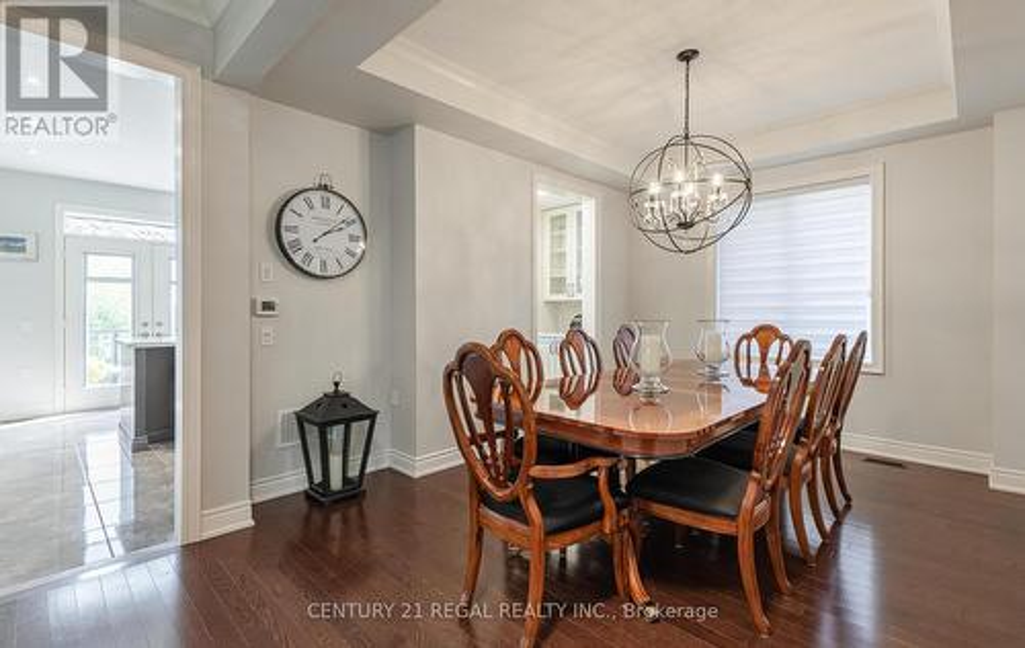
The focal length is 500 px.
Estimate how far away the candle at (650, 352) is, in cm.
235.2
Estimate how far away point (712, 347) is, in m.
2.848
